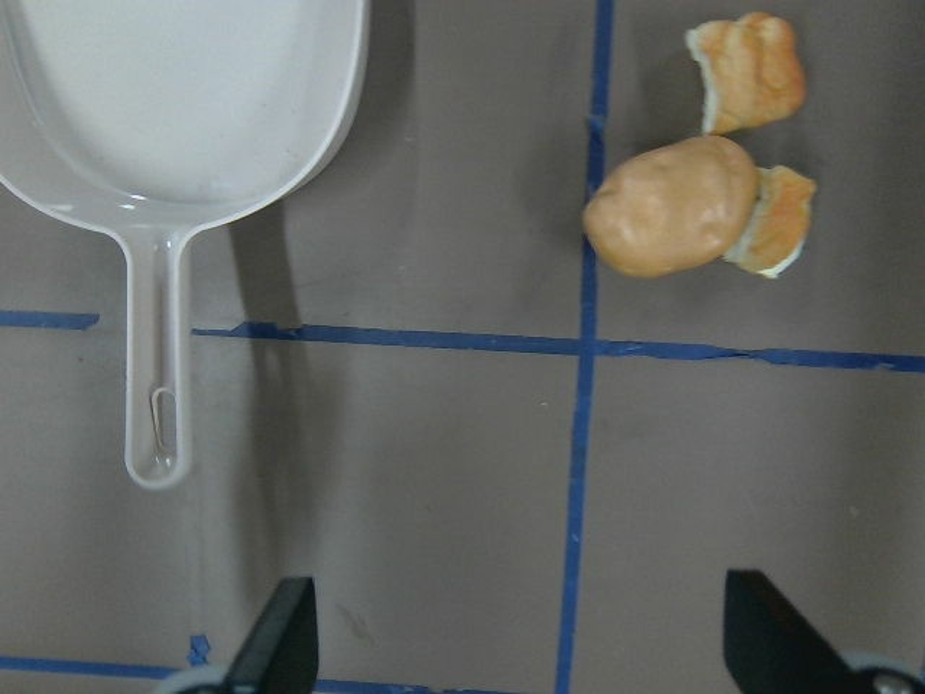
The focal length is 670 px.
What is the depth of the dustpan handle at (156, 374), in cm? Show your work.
Physical size ≈ 12.7 cm
Endpoints: (153, 234), (159, 487)
Apparent size = √((159 - 153)² + (487 - 234)²) = 253 px
Distance = focal length · physical size / apparent size = 670 · 12.7 / 253 = 33.6 cm
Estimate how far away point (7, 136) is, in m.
0.383
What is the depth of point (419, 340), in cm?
41.2
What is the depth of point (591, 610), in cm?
44.0
